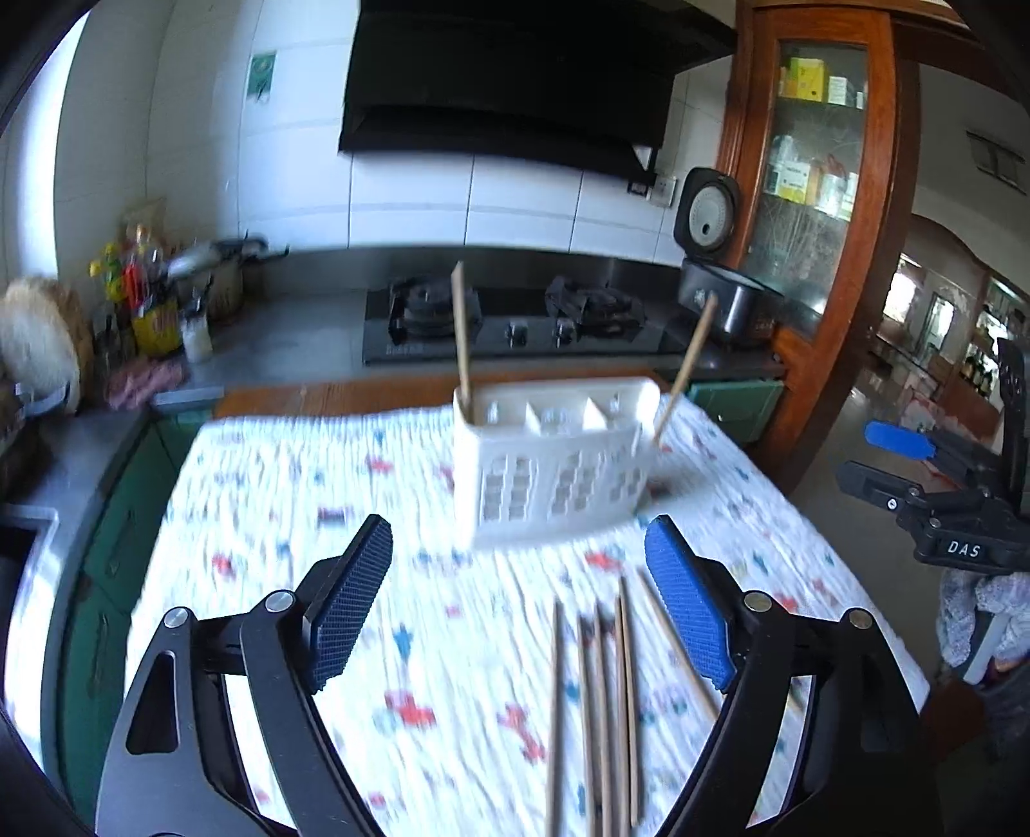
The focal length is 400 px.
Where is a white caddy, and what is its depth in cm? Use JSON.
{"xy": [554, 470], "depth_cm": 32.4}
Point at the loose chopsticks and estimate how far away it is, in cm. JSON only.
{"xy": [603, 696], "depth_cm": 24.7}
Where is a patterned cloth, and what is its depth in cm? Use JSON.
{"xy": [271, 490], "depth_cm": 38.3}
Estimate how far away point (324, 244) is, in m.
0.925
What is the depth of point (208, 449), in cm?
40.9
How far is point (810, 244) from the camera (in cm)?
90.2
